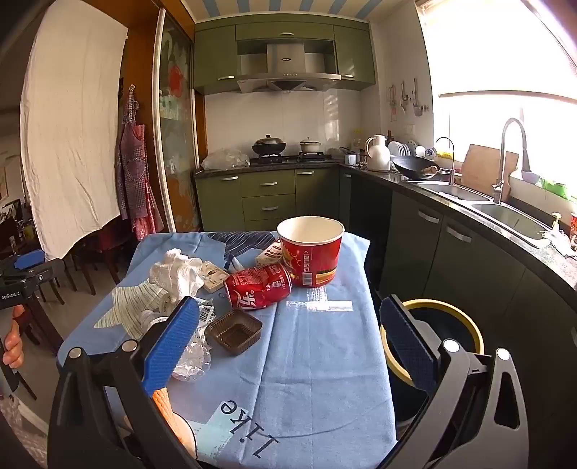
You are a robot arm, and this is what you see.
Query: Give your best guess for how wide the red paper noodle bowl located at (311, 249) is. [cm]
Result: Roughly 10.6 cm.
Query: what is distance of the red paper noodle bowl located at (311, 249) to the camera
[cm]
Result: Roughly 38.1 cm.
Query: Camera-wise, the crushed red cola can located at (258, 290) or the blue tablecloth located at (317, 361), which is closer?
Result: The blue tablecloth.
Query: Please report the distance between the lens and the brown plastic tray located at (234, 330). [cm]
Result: Roughly 31.8 cm.
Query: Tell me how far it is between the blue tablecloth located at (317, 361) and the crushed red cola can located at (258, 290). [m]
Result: Roughly 0.149 m.
